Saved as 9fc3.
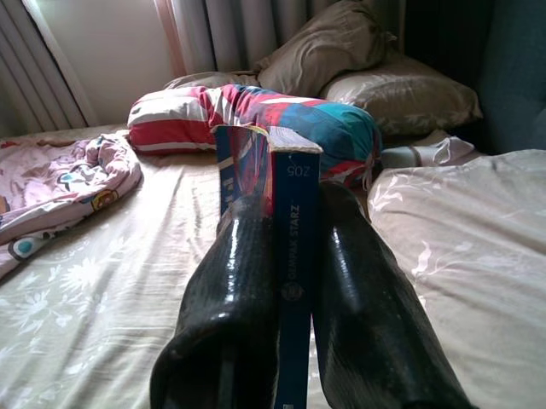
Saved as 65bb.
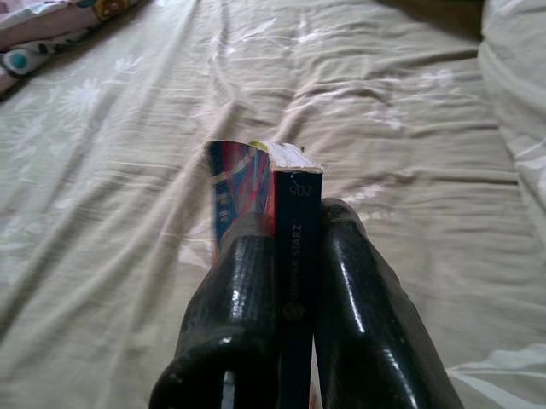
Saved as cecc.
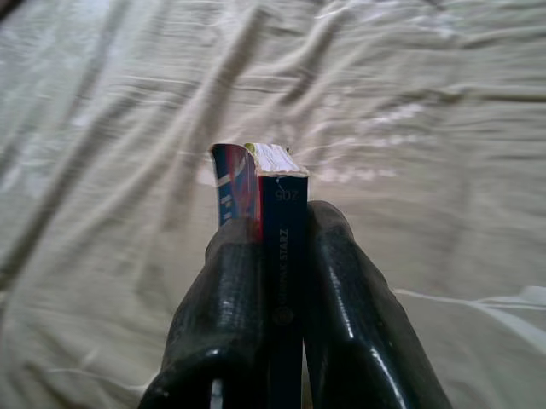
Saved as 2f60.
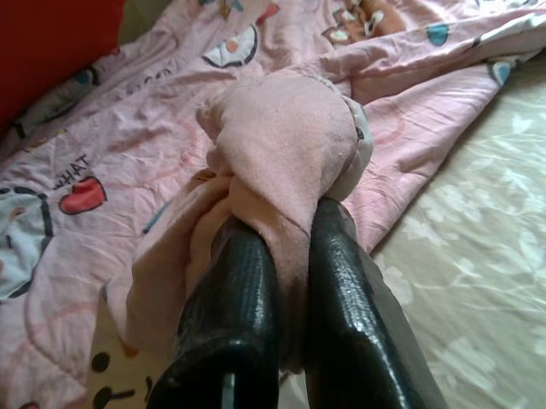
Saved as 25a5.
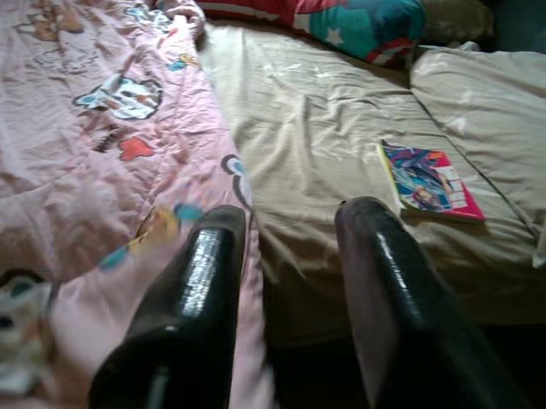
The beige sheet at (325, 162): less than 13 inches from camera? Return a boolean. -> false
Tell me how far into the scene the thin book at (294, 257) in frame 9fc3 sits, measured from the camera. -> 3.0 inches
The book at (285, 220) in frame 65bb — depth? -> 2.9 inches
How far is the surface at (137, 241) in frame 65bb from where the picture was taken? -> 14.9 inches
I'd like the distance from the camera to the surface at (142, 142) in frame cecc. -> 15.0 inches
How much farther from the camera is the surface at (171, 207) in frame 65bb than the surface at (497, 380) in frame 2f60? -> 3.8 inches
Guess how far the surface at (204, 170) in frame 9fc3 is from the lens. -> 39.9 inches
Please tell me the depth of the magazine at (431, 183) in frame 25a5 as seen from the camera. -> 25.4 inches
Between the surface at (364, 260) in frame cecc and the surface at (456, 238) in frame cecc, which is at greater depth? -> the surface at (456, 238) in frame cecc
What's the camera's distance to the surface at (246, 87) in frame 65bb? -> 19.8 inches
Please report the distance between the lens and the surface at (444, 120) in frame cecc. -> 12.1 inches
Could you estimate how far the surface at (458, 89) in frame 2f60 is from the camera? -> 20.2 inches
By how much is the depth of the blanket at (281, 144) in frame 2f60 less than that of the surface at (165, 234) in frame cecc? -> 9.6 inches
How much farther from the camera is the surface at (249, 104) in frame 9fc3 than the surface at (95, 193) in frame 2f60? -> 17.5 inches
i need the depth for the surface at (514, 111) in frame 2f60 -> 20.5 inches
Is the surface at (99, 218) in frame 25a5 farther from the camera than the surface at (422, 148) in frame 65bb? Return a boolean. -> true
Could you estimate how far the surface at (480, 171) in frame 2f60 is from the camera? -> 17.9 inches
